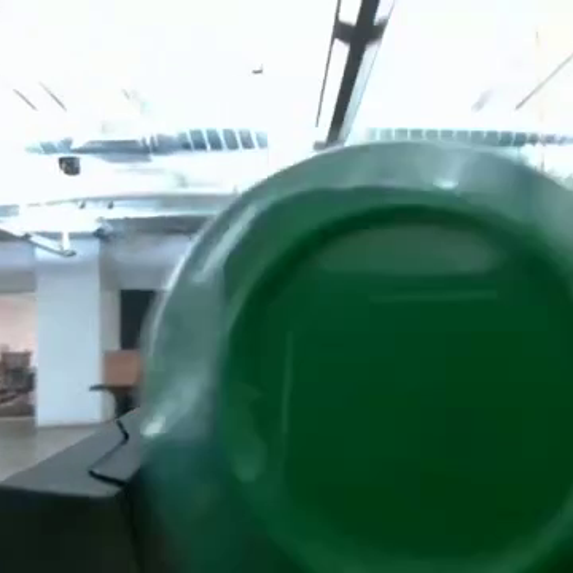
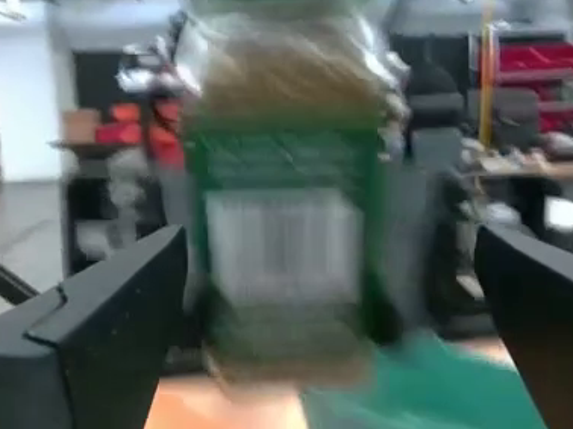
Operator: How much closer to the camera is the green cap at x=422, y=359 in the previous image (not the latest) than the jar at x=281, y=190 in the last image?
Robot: 0.047m
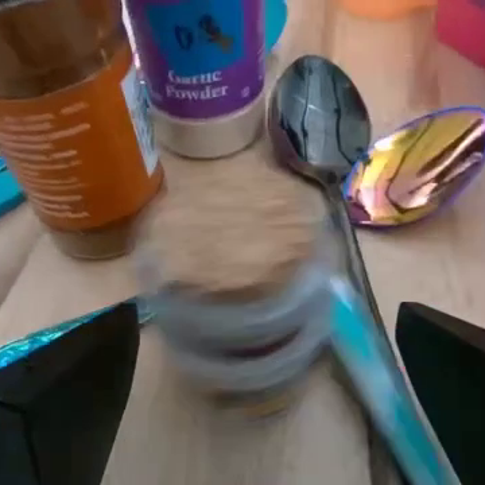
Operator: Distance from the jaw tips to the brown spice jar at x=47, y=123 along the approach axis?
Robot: 0.011m
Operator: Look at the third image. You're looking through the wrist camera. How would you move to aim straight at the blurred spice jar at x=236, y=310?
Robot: 0.008m left and 0.009m up
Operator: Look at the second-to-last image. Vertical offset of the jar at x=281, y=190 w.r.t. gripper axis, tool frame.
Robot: 0.011m up
